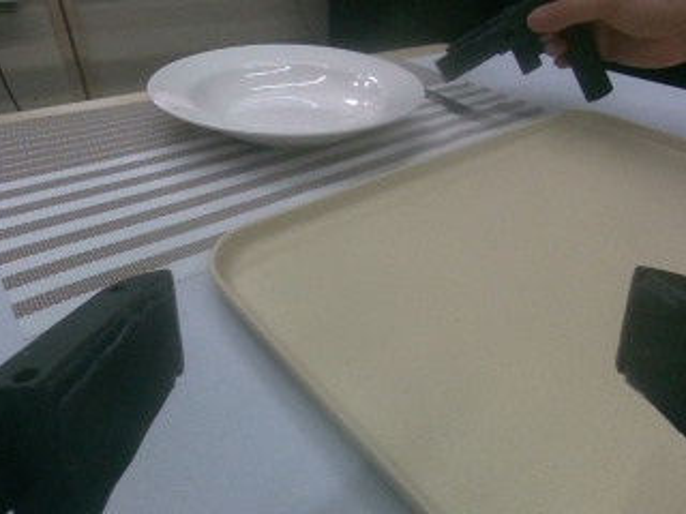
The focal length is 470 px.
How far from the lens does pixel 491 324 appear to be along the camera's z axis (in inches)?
8.22

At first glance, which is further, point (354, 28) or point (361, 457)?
point (354, 28)

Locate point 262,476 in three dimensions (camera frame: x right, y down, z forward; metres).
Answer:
(-0.026, 0.072, 0.152)

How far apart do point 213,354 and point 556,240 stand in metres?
0.197

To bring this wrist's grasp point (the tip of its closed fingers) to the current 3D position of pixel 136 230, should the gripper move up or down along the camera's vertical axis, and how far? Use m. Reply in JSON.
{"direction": "up", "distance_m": 0.023}

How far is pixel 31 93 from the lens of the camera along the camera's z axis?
127.0 cm

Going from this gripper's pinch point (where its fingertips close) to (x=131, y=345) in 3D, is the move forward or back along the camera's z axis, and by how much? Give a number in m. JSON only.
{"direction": "back", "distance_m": 0.038}

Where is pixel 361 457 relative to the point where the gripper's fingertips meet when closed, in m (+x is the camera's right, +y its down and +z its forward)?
(-0.006, 0.061, 0.045)

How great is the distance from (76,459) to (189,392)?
0.397 feet

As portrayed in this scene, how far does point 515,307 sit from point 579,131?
10.01 inches

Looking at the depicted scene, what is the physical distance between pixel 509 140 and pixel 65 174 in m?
0.322

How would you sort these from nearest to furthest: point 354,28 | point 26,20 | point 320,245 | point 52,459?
1. point 52,459
2. point 320,245
3. point 26,20
4. point 354,28

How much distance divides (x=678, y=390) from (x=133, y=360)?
3.50 inches

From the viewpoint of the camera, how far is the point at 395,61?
56.7 centimetres

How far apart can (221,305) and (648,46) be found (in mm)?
381

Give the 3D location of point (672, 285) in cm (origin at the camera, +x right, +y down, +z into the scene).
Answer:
(5.5, 0.5, 7.5)

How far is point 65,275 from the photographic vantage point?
229 millimetres

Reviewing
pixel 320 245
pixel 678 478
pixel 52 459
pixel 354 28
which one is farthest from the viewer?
pixel 354 28

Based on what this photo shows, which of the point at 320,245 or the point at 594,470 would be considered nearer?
the point at 594,470

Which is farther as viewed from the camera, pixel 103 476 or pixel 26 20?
pixel 26 20

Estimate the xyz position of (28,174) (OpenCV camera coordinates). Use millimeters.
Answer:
(-205, -54, 306)

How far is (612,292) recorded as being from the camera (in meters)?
0.230

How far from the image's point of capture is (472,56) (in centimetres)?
41.1

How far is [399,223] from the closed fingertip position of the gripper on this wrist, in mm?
161

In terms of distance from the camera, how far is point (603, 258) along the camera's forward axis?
0.253 m

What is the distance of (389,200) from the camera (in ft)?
0.956

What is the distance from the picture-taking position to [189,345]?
7.73 inches
